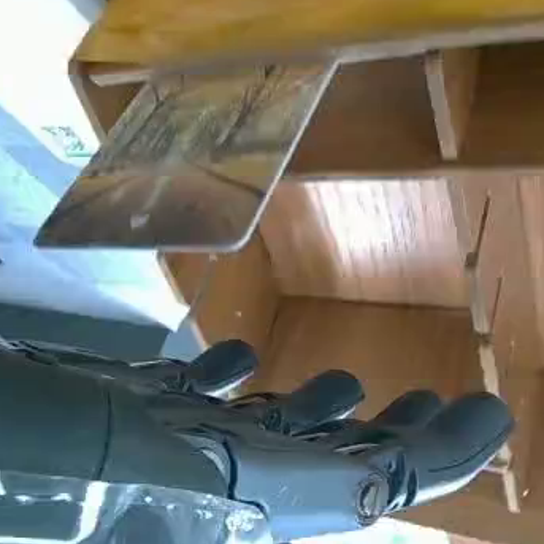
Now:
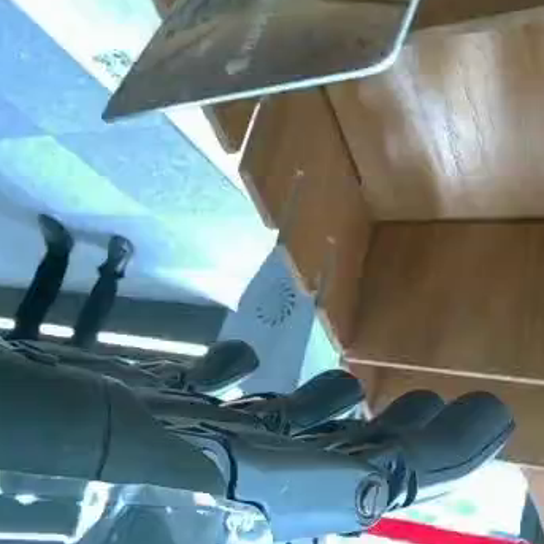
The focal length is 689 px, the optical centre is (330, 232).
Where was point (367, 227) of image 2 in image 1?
[274, 300]
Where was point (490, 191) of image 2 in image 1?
[378, 280]
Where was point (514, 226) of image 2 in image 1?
[398, 311]
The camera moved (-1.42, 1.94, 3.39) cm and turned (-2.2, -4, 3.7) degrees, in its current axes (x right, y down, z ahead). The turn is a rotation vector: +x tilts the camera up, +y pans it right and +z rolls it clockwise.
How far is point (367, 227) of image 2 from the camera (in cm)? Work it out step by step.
In image 1: (274, 300)
Lens distortion: small
Without the rotation = (274, 300) rotated by (2.2, 4, -3.7) degrees = (326, 275)
Disparity in y = 275 - 227 = 48 px
Pixels from centre = 275 - 232 = 43 px
Depth = (focal length × move down - pixels from centre × move ahead) / disparity = (689 × 1.94 - 43 × 3.39) / 48 = (1336.66 - 145.77) / 48 = 1190.89 / 48 = 24.8 cm
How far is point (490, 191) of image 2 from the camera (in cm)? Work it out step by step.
In image 1: (378, 280)
Lens distortion: small
Without the rotation = (378, 280) rotated by (2.2, 4, -3.7) degrees = (429, 249)
Disparity in x = 429 - 490 = -61 px
Pixels from centre = 429 - 330 = 99 px
Depth = (focal length × move right - pixels from centre × move ahead) / disparity = (689 × (-1.42) - 99 × 3.39) / (-61) = (-978.38 - 335.61) / (-61) = -1313.99 / (-61) = 21.5 cm
